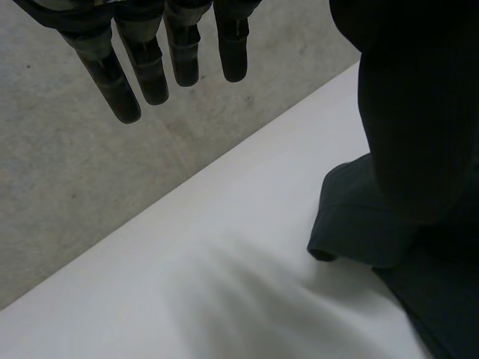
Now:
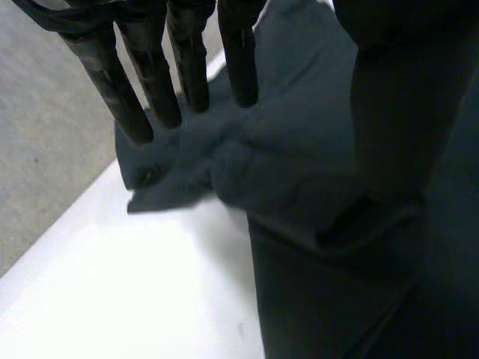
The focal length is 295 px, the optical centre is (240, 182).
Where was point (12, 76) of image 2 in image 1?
[77, 117]
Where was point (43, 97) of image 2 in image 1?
[97, 140]
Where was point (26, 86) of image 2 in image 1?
[86, 127]
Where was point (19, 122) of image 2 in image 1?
[70, 158]
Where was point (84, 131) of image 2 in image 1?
[126, 176]
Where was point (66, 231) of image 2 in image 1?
[84, 274]
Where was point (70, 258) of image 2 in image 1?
[84, 306]
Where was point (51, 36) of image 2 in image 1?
hidden
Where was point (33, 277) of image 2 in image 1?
[38, 318]
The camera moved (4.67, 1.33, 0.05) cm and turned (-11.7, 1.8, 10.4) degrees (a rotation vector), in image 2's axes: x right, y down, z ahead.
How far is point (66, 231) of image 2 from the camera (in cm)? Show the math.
In image 1: (84, 274)
Lens distortion: small
With the camera's turn undone = (84, 274) rotated by (11.7, -1.8, -10.4) degrees = (94, 238)
Parallax in x = 94 - 66 = 28 px
Pixels from centre = 94 - 240 = -146 px
Depth = (focal length × move right - pixels from centre × move ahead) / parallax = (295 × 4.67 - (-146) × 0.05) / 28 = (1377.65 - (-7.3)) / 28 = 1384.95 / 28 = 49.5 cm
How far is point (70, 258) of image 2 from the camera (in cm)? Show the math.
In image 1: (84, 306)
Lens distortion: small
With the camera's turn undone = (84, 306) rotated by (11.7, -1.8, -10.4) degrees = (102, 266)
Parallax in x = 102 - 70 = 32 px
Pixels from centre = 102 - 240 = -138 px
Depth = (focal length × move right - pixels from centre × move ahead) / parallax = (295 × 4.67 - (-138) × 0.05) / 32 = (1377.65 - (-6.9)) / 32 = 1384.55 / 32 = 43.3 cm
